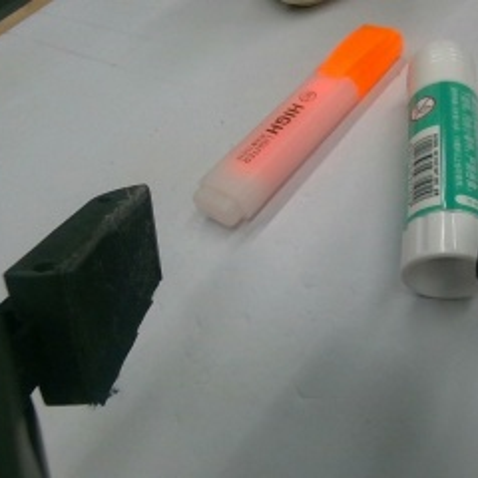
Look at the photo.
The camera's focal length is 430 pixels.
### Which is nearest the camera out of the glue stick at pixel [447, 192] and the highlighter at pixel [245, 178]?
glue stick

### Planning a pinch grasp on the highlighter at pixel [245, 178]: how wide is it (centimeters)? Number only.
2.3

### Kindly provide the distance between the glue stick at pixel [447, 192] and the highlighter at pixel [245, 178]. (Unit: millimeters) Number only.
73

